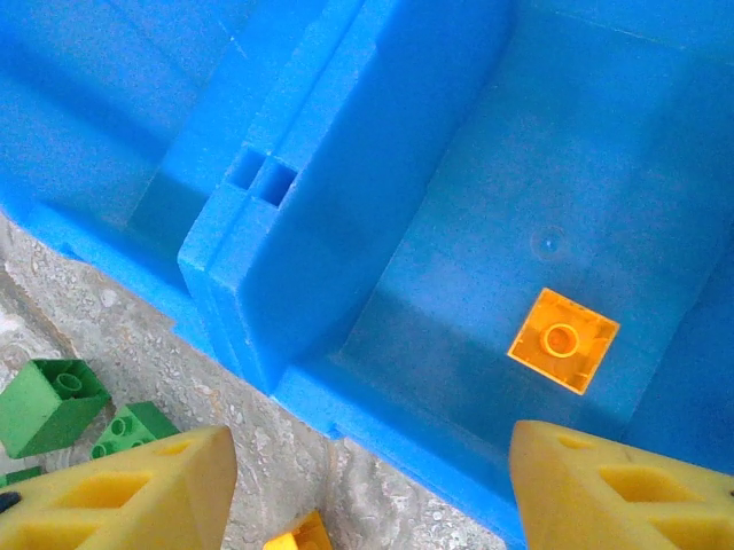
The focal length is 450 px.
Compared with the small square orange brick near (562,340), is the bright blue three-compartment plastic tray near (287,264) further right or left in the photo?
a: right
b: left
b

Moving forward 0.04 m, would the gripper's fingertips go farther than the small square orange brick near (562,340)?
a: Yes
b: No
b

